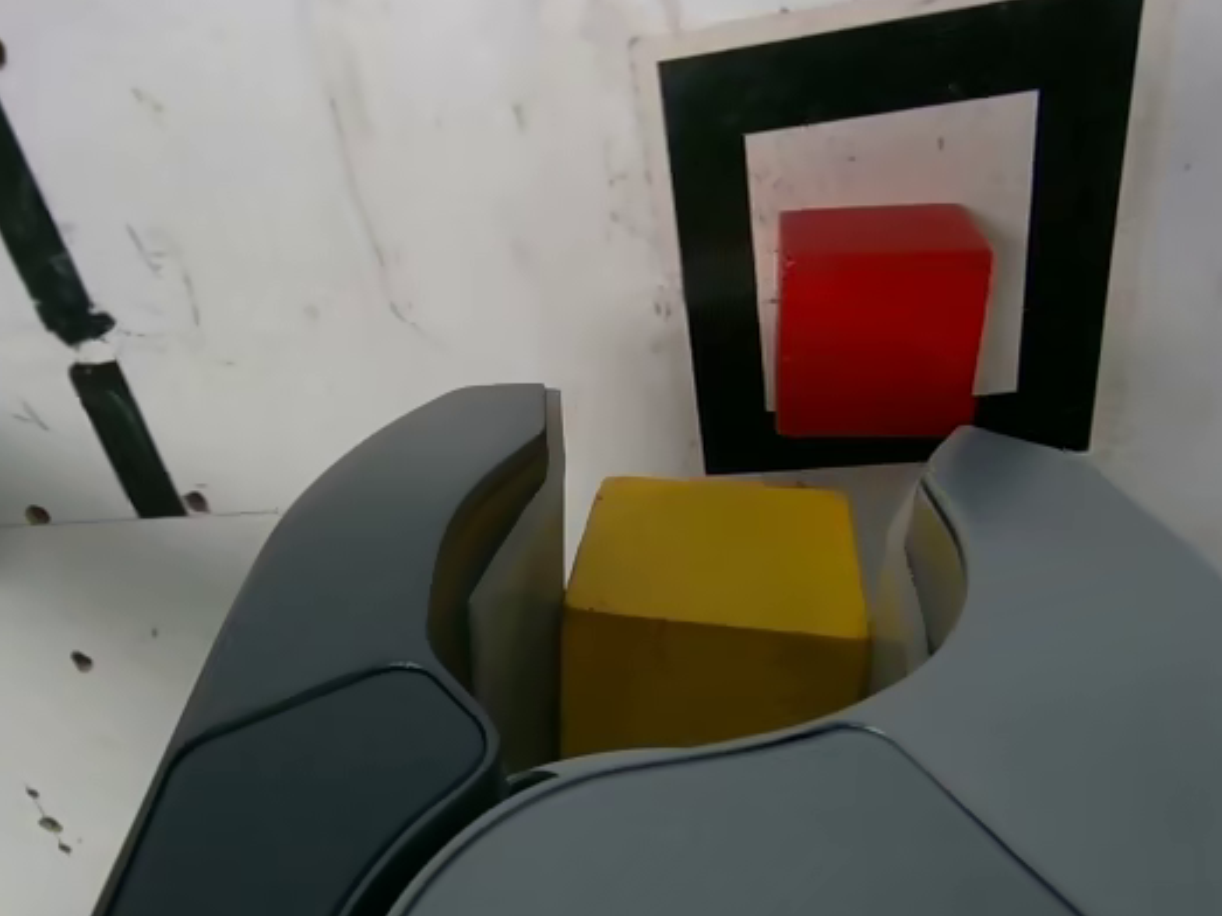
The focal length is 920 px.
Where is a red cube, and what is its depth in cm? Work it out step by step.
Location: (884, 286)
Opposite edges: (779, 321), (982, 321)
Span in pixels = 982 - 779 = 203 px
Real span ≈ 3.9 cm
Depth = focal length × real span / span in pixels = 920 × 3.9 / 203 = 17.7 cm
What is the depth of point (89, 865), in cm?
43.2
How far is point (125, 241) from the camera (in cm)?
25.2
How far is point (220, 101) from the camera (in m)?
0.23
